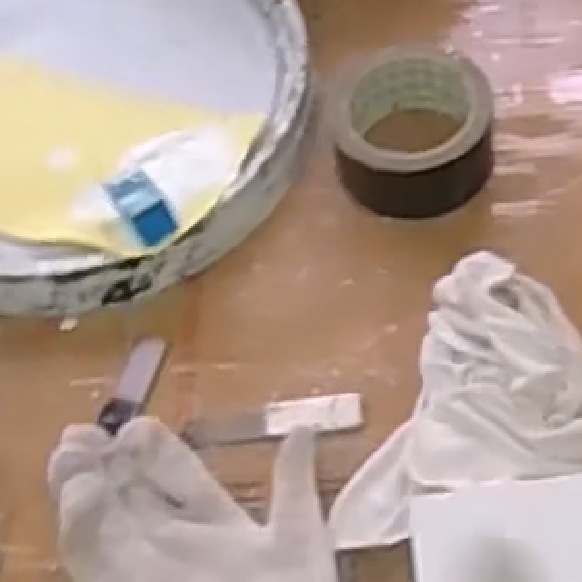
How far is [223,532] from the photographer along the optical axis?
1.996ft

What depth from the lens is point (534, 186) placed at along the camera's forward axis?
2.338 feet

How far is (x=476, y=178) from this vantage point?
703mm

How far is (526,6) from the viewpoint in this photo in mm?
781

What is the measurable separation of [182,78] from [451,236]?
202 mm

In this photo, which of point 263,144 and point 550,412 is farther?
point 263,144

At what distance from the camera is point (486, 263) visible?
60.9 centimetres

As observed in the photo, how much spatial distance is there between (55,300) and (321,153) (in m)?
0.181

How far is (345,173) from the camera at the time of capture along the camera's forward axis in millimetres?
724

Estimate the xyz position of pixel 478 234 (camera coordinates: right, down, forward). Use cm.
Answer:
(11.2, -3.3, 70.5)

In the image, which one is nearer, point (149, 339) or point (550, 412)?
point (550, 412)

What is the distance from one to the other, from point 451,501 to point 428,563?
3.3 cm

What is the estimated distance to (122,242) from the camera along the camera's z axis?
68.3 centimetres

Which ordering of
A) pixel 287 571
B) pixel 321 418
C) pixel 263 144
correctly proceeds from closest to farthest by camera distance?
pixel 287 571 → pixel 321 418 → pixel 263 144

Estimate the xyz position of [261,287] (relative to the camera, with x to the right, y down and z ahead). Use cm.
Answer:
(-1.6, -0.3, 70.2)

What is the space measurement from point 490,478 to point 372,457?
0.074m

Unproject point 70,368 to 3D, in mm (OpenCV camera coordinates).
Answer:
(-123, 43, 691)

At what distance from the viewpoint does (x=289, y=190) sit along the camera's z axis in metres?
0.730

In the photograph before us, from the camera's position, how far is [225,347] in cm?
68.7

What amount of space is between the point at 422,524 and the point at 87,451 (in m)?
0.178

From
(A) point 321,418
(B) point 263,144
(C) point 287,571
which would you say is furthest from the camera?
(B) point 263,144

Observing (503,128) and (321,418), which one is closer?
(321,418)

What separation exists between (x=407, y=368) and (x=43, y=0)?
1.163ft
